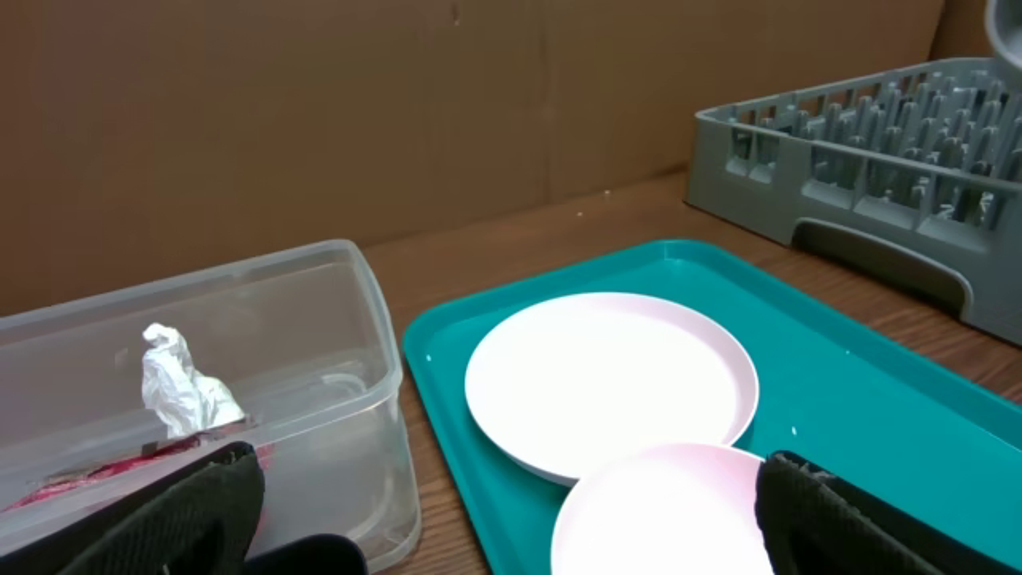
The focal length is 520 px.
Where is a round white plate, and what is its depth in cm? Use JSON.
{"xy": [609, 374], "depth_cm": 36.0}
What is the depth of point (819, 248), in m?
0.485
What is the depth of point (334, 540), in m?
0.223
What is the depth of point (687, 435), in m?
0.306
